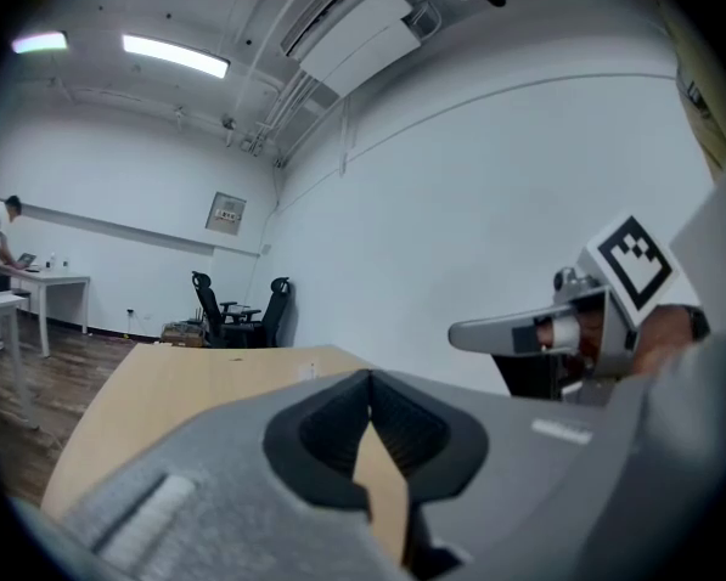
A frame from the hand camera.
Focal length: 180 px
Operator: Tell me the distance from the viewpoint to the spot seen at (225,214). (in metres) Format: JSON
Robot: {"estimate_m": 2.03}
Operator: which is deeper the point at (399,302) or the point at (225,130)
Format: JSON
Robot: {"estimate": "point at (225,130)"}
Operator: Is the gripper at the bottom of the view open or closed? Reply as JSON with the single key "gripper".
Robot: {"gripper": "closed"}
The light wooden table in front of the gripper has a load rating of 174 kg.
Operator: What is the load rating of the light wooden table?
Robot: 174 kg
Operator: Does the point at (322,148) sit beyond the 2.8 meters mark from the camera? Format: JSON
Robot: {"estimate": false}
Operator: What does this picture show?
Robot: A fisheye view from a gripper over a light wooden table in a white-walled room, with black office chairs, white desks and a person in the background, and another hand-held device with a black-and-white marker on the right.
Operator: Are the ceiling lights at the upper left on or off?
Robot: On
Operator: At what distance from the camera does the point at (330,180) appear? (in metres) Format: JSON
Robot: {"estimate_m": 1.42}
